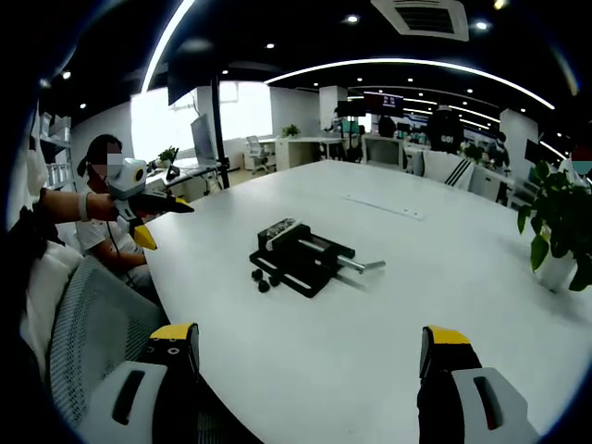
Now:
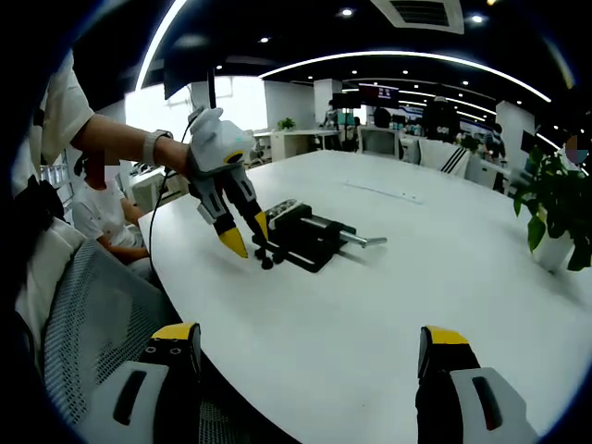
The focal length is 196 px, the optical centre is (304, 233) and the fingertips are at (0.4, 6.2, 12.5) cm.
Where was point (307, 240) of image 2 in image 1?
[304, 263]
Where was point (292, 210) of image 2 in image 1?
[290, 230]
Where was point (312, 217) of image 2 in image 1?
[310, 238]
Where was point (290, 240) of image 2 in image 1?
[288, 262]
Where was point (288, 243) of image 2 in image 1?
[285, 265]
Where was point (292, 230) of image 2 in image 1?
[290, 252]
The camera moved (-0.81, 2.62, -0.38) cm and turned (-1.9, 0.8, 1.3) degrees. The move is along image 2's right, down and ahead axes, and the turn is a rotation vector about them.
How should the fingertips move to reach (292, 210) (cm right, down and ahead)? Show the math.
Same point in image 1: (290, 230)
Lens distortion: small
Without the rotation = (290, 230) rotated by (1.9, -0.8, -1.3) degrees = (287, 224)
Disparity in y = 224 - 210 = 14 px
Pixels from centre = 224 - 233 = -9 px
Depth = (focal length * move down - pixels from centre * move ahead) / disparity = (196 * 2.62 - (-9) * (-0.38)) / 14 = (513.52 - 3.42) / 14 = 510.1 / 14 = 36.4 cm
Right of the camera = (x - centre x) * depth / focal length = (292 - 304) * 36.4 / 196 = -2.2 cm
Down from the camera = (y - centre y) * depth / focal length = (210 - 233) * 36.4 / 196 = -4.3 cm
Offset = (right, down, depth) - fingertips = (-2.2, -4.3, 36.4) - (0.4, 6.2, 12.5) = (-2.6, -10.5, 23.9) cm
Between the fingers? no
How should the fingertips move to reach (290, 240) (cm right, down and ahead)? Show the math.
Same point in image 1: (288, 262)
Lens distortion: small
Without the rotation = (288, 262) rotated by (1.9, -0.8, -1.3) degrees = (286, 256)
Disparity in y = 256 - 240 = 16 px
Pixels from centre = 256 - 233 = 23 px
Depth = (focal length * move down - pixels from centre * move ahead) / disparity = (196 * 2.62 - 23 * (-0.38)) / 16 = (513.52 - (-8.74)) / 16 = 522.26 / 16 = 32.6 cm
Right of the camera ~ -2.2 cm
Down from the camera ~ 1.0 cm
Offset = (right, down, depth) - fingertips = (-2.2, 1.0, 32.6) - (0.4, 6.2, 12.5) = (-2.6, -5.2, 20.1) cm
Between the fingers? no
